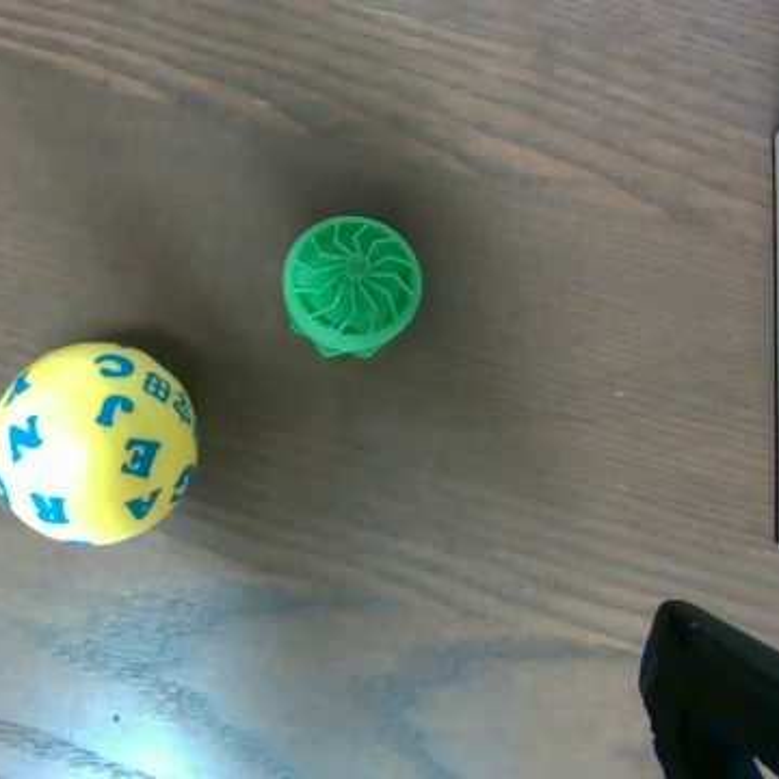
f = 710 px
To push the green toy away from the yellow ball, should I put my hand on the right or left side of the green toy, as seen from the camera? Left
To grab the yellow ball, should the operator jog the gripper to the left or right, as seen in the camera image? Left
